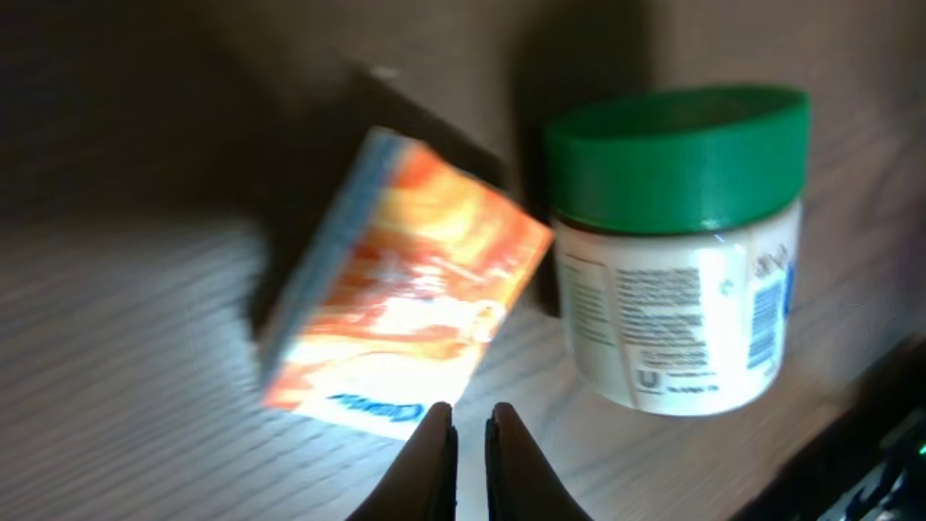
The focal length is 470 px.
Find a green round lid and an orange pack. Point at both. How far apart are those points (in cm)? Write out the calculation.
Green round lid: pixel (680, 161), depth ≈ 10.3 cm
Orange pack: pixel (423, 258), depth ≈ 11.5 cm
Difference in the image plane ≈ 6.1 cm
Depth difference = 11.5 - 10.3 = 1.2 cm
Total distance = sqrt(difference in the image plane^2 + depth difference^2) = sqrt(6.1^2 + 1.2^2) = 6.2 cm
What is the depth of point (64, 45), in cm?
9.6
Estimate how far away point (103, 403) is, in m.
0.120
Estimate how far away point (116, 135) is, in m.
0.104
